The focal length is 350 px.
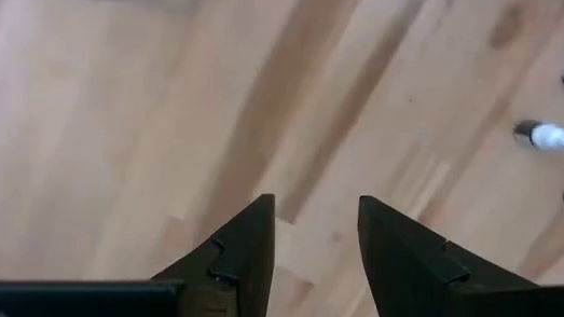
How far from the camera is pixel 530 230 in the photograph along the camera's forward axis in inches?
11.40

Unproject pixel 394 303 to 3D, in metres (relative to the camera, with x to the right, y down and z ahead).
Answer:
(0.026, 0.034, 0.081)

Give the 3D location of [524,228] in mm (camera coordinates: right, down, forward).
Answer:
(206, 59, 290)

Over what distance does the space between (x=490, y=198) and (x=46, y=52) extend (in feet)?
1.303

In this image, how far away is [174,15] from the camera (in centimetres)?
28.4

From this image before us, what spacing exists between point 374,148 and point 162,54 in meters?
0.194

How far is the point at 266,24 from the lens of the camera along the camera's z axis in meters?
0.278

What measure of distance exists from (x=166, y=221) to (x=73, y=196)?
9.0cm

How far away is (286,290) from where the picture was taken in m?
0.323

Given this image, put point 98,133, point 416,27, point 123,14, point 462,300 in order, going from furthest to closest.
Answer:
point 98,133 → point 123,14 → point 416,27 → point 462,300

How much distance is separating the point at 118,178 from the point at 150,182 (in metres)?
0.030

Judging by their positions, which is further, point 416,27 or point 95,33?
point 95,33

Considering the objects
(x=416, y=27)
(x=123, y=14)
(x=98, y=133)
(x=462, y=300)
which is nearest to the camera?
(x=462, y=300)

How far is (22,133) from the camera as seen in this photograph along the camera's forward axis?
318 millimetres

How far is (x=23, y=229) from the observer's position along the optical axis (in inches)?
13.28

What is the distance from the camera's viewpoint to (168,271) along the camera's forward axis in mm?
63

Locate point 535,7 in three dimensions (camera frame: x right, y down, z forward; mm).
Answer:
(192, -115, 255)

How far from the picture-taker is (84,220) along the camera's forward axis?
0.329 metres

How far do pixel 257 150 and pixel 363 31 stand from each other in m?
0.130

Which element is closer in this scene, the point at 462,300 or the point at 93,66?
the point at 462,300

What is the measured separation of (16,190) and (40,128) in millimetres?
66

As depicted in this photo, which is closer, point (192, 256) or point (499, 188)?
point (192, 256)

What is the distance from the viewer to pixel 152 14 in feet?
0.936
